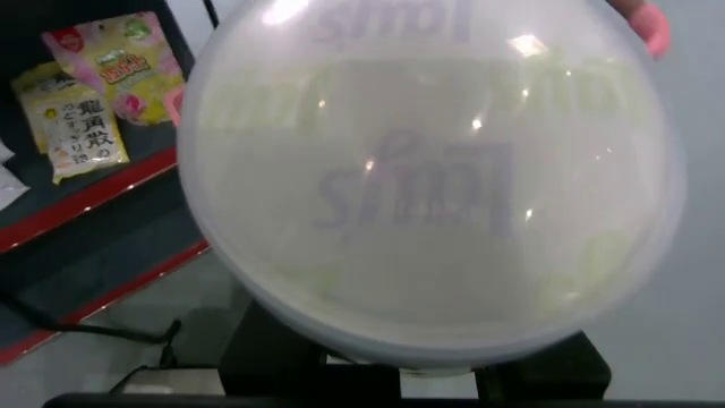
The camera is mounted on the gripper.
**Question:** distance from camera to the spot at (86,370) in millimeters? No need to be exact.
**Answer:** 1058

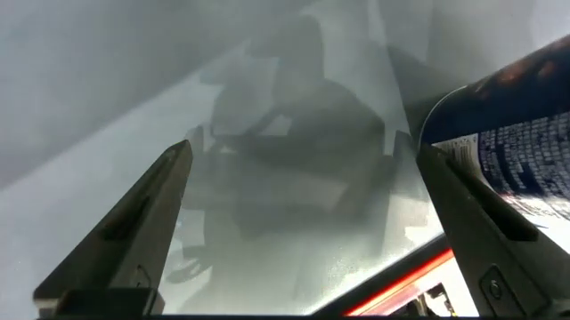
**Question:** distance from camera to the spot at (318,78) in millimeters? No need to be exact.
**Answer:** 148

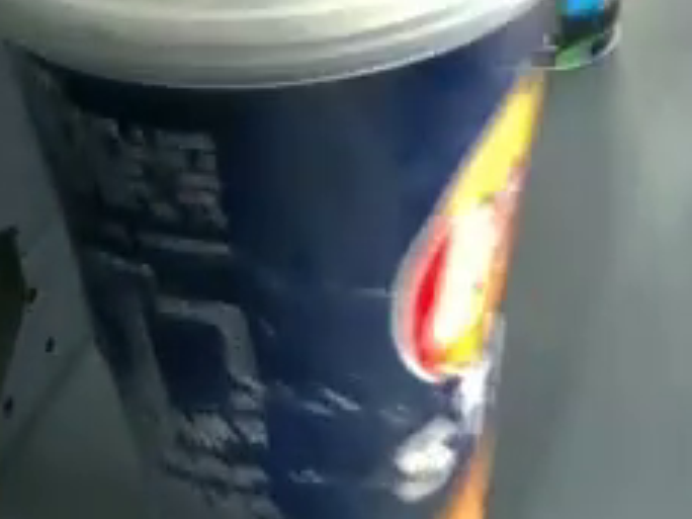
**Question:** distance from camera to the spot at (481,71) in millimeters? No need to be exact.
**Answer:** 102

